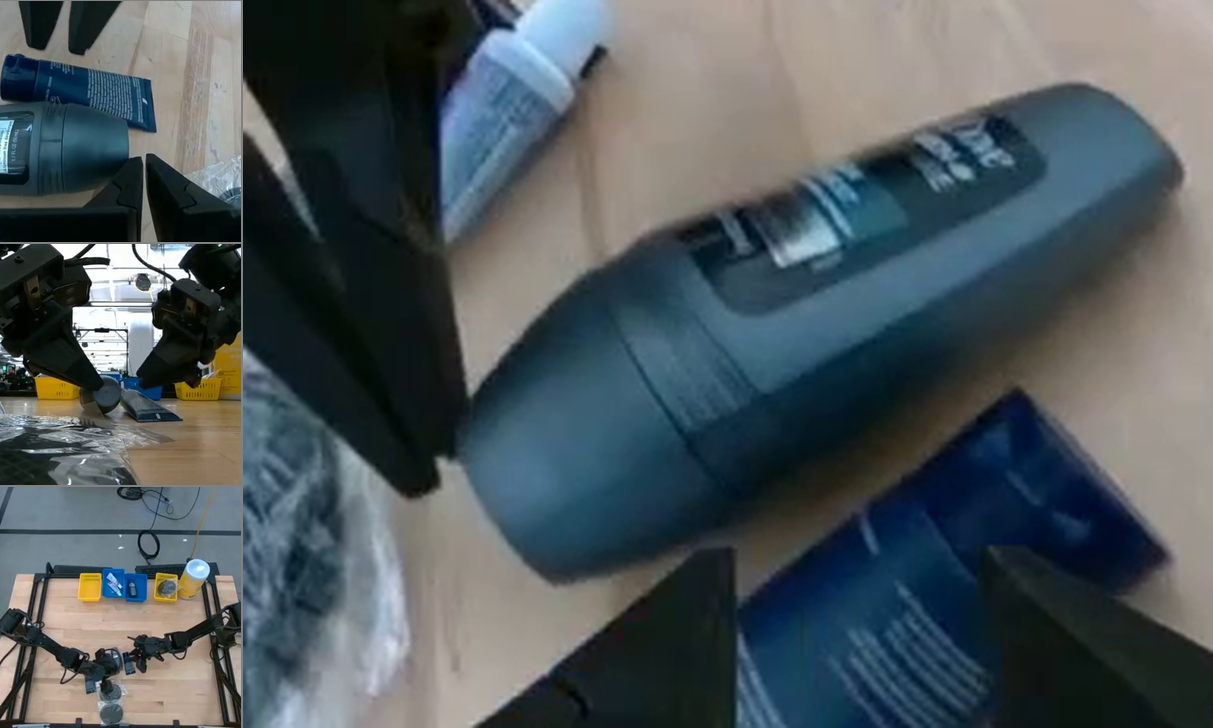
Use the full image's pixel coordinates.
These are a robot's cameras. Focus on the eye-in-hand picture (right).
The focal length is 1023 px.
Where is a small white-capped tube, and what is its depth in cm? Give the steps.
Pixel: (515, 92)
Edges: (465, 72), (546, 134)
Size in pixels = √((546 - 465)² + (134 - 72)²) = 102 px
Real size ≈ 2.2 cm
Distance from the camera = focal length × real size / size in pixels = 1023 × 2.2 / 102 = 22.1 cm
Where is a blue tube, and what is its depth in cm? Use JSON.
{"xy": [893, 631], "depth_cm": 12.3}
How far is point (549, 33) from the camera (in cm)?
23.0
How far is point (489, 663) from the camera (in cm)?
18.0
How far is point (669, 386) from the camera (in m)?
0.139
